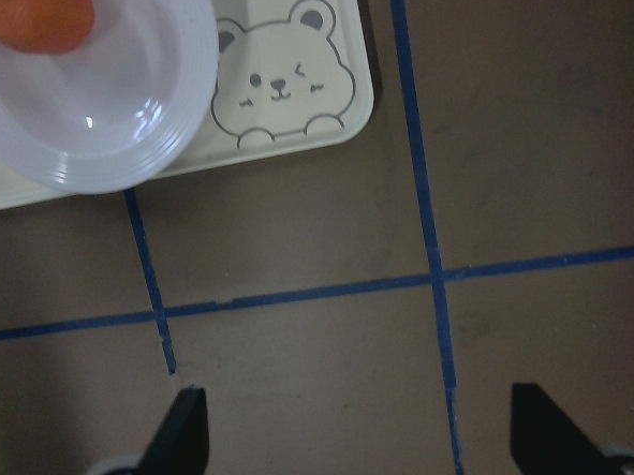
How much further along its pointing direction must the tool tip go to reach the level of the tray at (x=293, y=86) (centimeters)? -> Estimated 25.0 centimeters.
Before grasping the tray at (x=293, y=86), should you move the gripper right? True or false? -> false
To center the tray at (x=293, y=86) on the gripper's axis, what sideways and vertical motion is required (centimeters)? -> The sideways and vertical offset from the gripper's axis to the tray at (x=293, y=86) is 3.3 centimeters left and 13.5 centimeters up.
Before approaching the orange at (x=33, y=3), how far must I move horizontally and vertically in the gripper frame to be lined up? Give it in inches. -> The alignment correction needed for the orange at (x=33, y=3) in gripper coordinates is 8.1 inches left and 7.2 inches up.
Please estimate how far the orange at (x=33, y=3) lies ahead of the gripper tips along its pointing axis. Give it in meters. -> The orange at (x=33, y=3) is 0.199 meters ahead.
